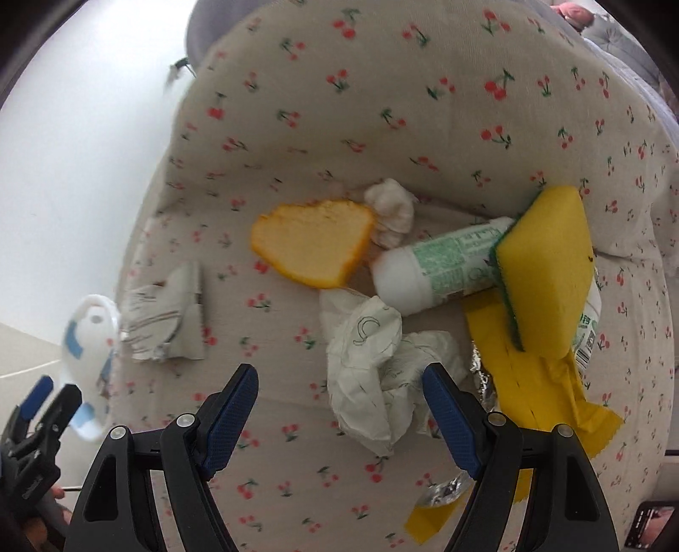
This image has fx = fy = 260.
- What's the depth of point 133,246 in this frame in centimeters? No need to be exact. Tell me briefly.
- Close to 58 centimetres.
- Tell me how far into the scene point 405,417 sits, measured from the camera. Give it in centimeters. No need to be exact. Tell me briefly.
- Point 405,417 sits about 11 centimetres away.
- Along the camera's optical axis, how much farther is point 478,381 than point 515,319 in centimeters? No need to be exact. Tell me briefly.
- Roughly 2 centimetres.
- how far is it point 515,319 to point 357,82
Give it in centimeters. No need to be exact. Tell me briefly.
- About 13 centimetres, straight-line.
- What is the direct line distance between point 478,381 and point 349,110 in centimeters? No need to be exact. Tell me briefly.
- Around 15 centimetres, point to point.
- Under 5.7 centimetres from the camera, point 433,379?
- no
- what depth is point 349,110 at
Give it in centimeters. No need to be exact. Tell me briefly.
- I'd say 10 centimetres.
